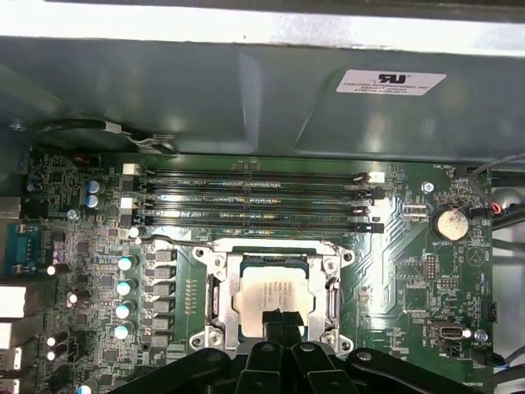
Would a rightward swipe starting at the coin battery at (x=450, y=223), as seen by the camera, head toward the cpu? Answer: No.
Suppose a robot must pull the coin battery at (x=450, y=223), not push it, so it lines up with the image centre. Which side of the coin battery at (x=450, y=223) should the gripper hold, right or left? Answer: Left.
